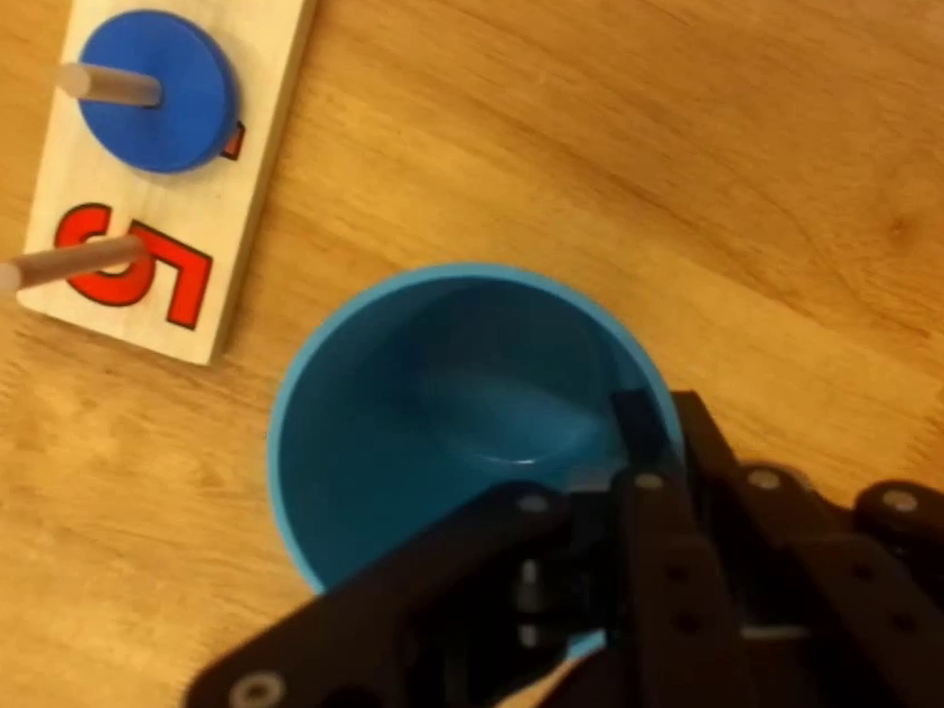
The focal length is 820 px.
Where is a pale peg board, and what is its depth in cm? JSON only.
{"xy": [196, 205], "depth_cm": 21.8}
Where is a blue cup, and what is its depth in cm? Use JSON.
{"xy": [455, 379], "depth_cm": 22.3}
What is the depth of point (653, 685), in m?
0.076
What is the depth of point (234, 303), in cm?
23.3
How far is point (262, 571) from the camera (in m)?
0.256
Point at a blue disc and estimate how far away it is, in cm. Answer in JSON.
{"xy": [166, 138], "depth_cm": 20.6}
